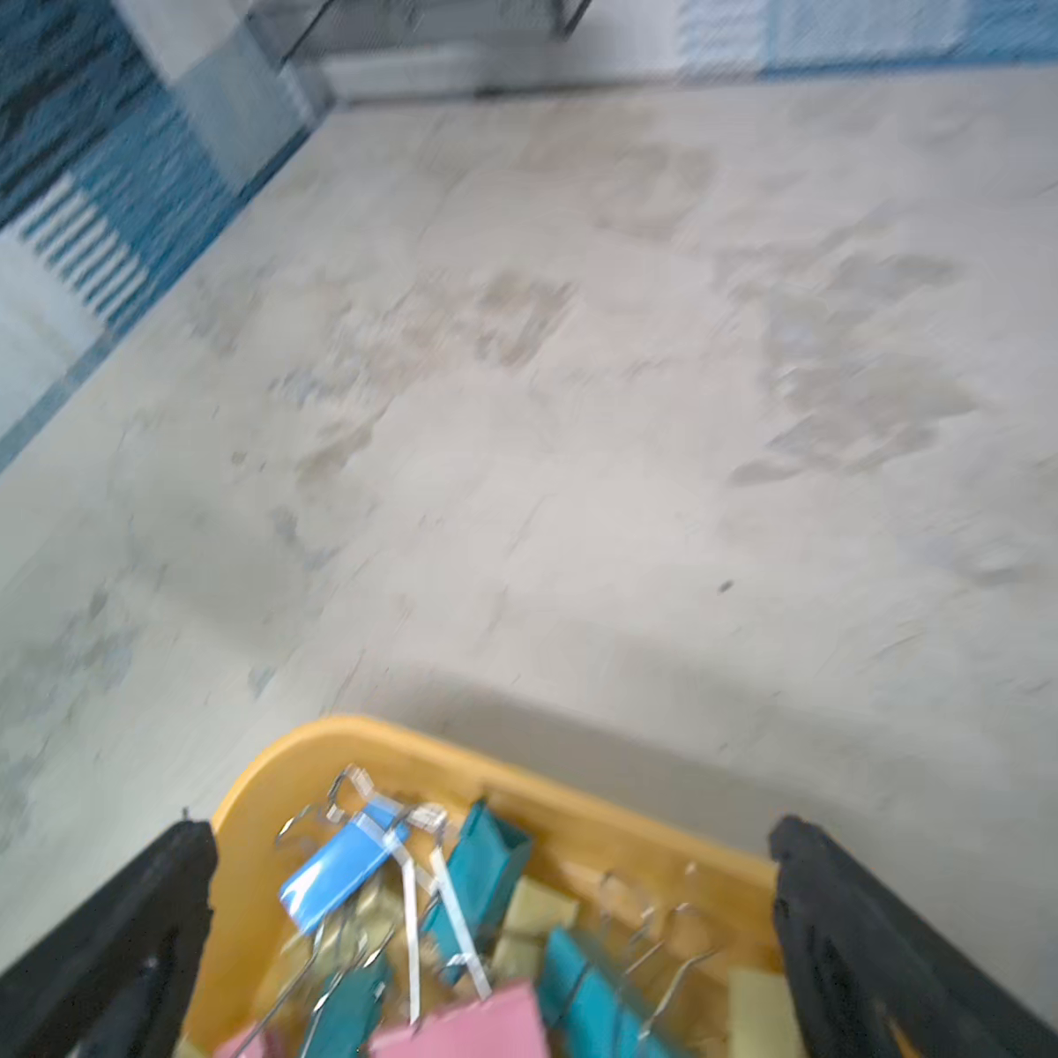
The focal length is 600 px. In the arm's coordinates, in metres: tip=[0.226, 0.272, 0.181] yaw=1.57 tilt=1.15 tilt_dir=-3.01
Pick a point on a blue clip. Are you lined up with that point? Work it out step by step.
Blue clip: at (337, 869)
Where the gripper would land if lowered vertically: (621, 955)
Gap right in the picture ≈ -0.104 m
Gap up in the picture ≈ 0.025 m
Picture right, in the arm's axes = (cos(yaw), sin(yaw)) = (cos(1.57), sin(1.57)) = (0.001, 1.000)
Picture up, in the arm's axes = (-sin(yaw), cos(yaw)) = (-1.000, 0.001)
Move = gap right × picture right + gap up × picture up = -0.104 × (0.001, 1.000) + 0.025 × (-1.000, 0.001) = (-0.025, -0.104) m
Target = tip + move = (0.226, 0.272) + (-0.025, -0.104) = (0.201, 0.168) m
Distance to move = √((-0.025)² + (-0.104)²) = 0.107 m
Lined up (within 0.02 m)? 0.107 ≥ 0.02, so no
